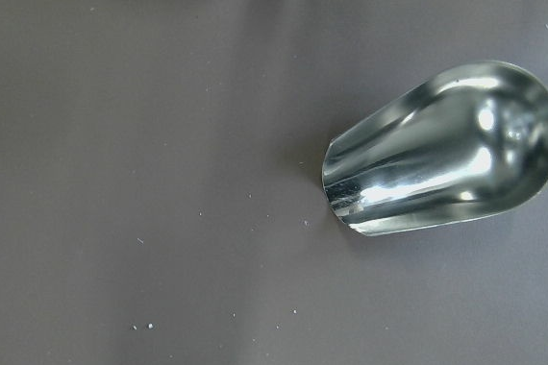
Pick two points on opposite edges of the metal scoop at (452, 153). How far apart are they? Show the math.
True span ≈ 9.6 cm
Endpoints: (434, 76), (468, 220)
Span in the image = √((468 - 434)² + (220 - 76)²) = 148 px
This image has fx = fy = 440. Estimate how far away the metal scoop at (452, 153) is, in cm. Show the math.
Distance = focal length · true span / span in the image = 440 · 9.6 / 148 = 28.5 cm
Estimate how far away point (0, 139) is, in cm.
32.4
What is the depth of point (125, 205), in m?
0.320
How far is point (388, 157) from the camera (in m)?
0.300
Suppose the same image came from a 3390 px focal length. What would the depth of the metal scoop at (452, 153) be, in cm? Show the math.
Distance = focal length · true span / span in the image = 3390 · 9.6 / 148 = 219.9 cm
